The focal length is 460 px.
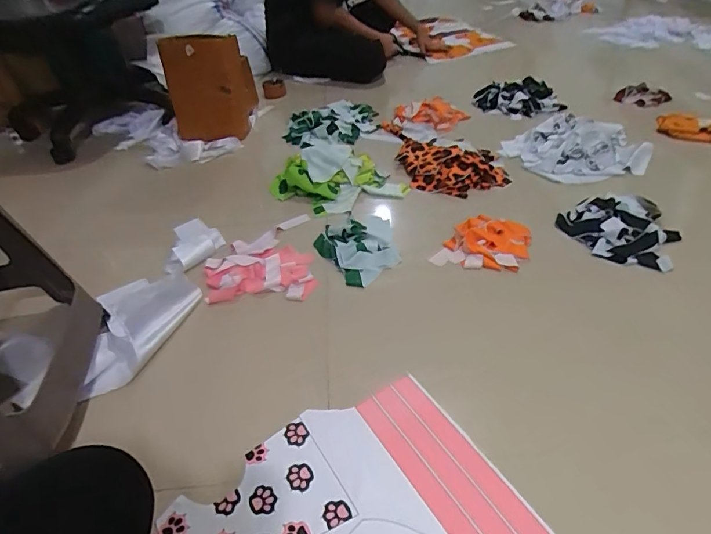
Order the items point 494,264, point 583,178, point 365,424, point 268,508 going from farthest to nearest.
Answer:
point 583,178 > point 494,264 > point 365,424 > point 268,508

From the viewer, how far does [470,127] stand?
1.399m

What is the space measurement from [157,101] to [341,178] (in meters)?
0.691

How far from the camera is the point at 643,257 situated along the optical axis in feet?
2.769

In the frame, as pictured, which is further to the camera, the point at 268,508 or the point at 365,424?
the point at 365,424

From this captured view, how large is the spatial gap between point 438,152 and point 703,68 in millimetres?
1230

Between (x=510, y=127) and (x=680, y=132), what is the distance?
0.421 metres

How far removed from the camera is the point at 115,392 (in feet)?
2.356

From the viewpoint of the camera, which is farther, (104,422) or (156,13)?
(156,13)

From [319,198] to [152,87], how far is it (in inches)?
27.86

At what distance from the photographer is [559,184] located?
1.081 meters

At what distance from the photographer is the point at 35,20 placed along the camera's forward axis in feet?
3.980

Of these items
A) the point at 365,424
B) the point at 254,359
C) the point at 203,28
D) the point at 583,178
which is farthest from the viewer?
the point at 203,28

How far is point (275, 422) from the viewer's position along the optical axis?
2.197ft

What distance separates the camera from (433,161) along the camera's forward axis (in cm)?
113.1

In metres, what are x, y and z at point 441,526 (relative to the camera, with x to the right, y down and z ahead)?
(0.099, 0.301, 0.538)

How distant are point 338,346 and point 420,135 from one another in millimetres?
787

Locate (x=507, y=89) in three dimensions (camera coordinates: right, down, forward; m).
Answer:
(0.470, -0.549, 1.431)

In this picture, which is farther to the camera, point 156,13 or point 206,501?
point 156,13

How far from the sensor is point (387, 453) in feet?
2.027

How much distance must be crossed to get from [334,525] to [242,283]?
459mm

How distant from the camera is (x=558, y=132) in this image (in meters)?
1.137

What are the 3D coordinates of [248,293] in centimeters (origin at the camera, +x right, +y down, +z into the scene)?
(-20.1, 5.1, 86.9)
